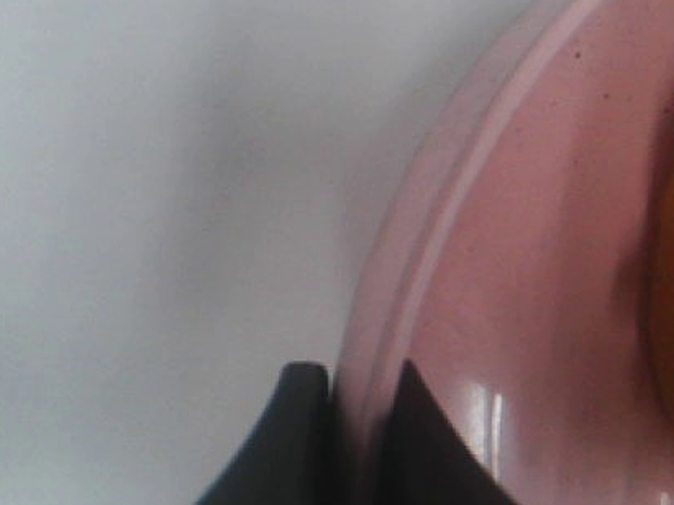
how far away is the spot at pixel (459, 464) from the camera in this shot
(Unit: millimeters) Return JSON.
Answer: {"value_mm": 89}
Which has the larger distance to the camera, the spot at pixel (397, 414) or the spot at pixel (584, 332)? Return JSON.
Answer: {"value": "spot at pixel (584, 332)"}
Is it the spot at pixel (666, 76) or the spot at pixel (214, 459) that's closer to the camera? Return JSON.
Answer: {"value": "spot at pixel (666, 76)"}
Less than 230 millimetres from the camera: is that where the spot at pixel (520, 313) is? Return JSON.
Answer: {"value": true}
From this vantage point, how far off is the spot at pixel (581, 459), in millimeters? Return JSON.
Answer: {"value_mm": 153}
